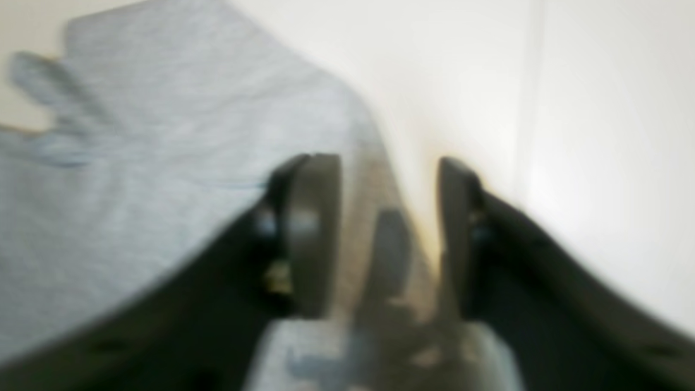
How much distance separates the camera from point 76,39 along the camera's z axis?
28.4cm

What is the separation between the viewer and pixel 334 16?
22.8cm

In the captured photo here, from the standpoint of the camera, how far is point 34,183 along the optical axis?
289 mm

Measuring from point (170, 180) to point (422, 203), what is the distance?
16.0cm

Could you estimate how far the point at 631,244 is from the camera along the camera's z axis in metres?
0.18

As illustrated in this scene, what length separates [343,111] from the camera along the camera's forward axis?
224mm

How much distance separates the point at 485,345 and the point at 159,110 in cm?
24.3

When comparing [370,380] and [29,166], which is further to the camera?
[29,166]

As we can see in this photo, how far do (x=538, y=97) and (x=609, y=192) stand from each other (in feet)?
0.20

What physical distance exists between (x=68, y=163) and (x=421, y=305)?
0.25 metres

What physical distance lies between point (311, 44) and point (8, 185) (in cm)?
24.2

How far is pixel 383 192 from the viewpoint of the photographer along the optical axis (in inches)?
8.45

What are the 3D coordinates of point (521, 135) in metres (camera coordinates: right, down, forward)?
(0.090, -0.031, 0.194)

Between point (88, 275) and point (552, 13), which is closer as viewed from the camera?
point (552, 13)

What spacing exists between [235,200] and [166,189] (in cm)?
4.9

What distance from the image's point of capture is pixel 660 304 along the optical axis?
0.17 m

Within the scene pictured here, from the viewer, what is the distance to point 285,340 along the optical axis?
0.23 metres

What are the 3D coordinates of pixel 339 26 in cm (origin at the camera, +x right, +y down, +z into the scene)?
(-0.4, -9.7, 22.7)

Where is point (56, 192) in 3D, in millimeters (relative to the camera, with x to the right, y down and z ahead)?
(-197, -2, 283)

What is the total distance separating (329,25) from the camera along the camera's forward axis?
0.23m
